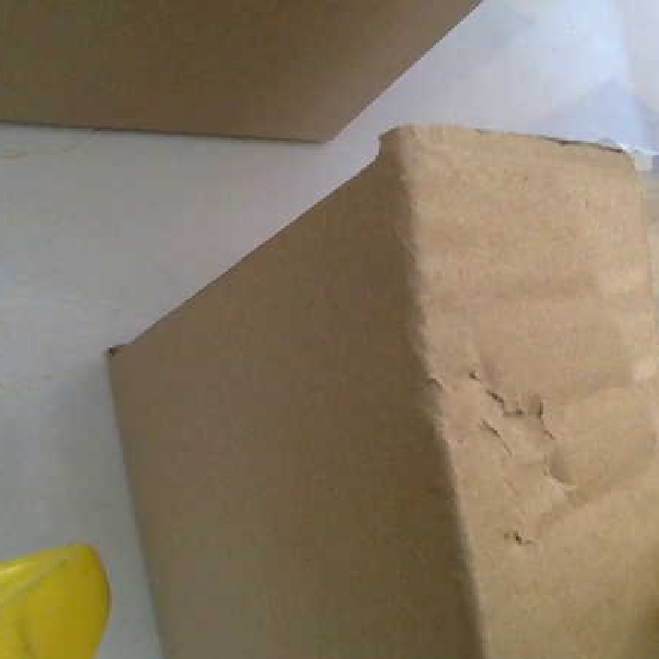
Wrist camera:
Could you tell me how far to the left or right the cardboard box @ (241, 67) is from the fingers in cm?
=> Close to 4.7 centimetres to the left.
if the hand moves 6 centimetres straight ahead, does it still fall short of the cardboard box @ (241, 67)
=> Yep
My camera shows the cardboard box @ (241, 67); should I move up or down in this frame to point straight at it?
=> Should be up.
